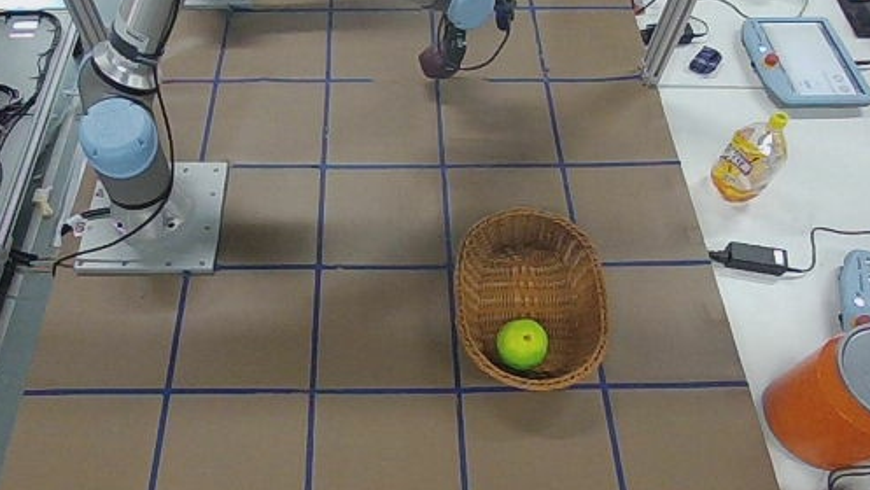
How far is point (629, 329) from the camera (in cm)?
111.3
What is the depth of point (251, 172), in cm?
129.5
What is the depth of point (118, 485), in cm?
98.9
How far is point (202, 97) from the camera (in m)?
1.397
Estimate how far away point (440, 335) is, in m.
1.113
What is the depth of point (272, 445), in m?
1.017
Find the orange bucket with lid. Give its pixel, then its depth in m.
(865, 394), 0.916 m
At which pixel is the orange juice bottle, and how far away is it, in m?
(750, 158), 1.261 m
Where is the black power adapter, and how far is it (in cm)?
(736, 254), 126.0 cm
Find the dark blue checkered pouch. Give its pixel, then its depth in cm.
(706, 60), 152.3 cm
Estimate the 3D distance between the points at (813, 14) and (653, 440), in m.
1.290
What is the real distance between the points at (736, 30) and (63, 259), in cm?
163.8
